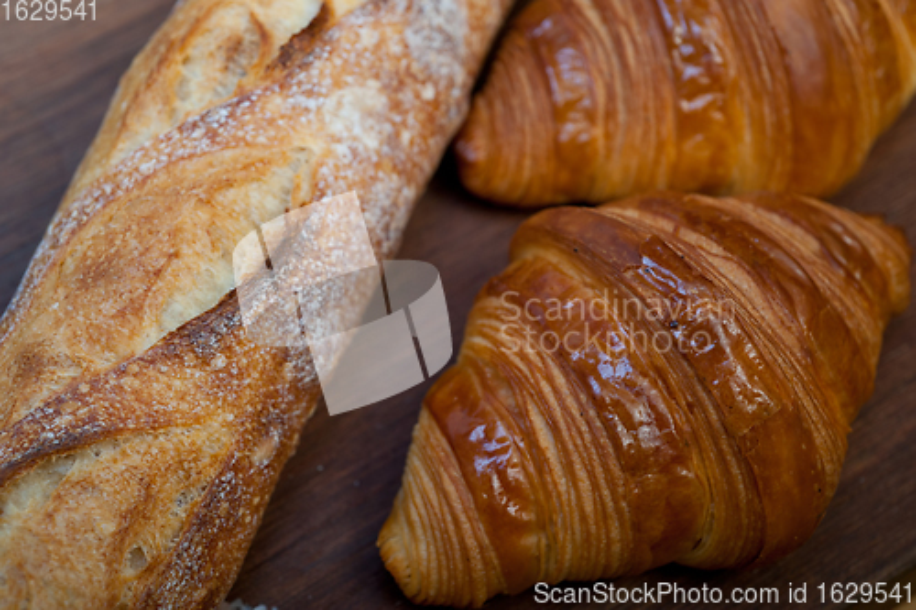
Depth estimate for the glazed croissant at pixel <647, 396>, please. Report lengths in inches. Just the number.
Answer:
9.6
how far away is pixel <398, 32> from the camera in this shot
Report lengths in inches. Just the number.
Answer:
11.3
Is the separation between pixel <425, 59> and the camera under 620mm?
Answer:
Yes.
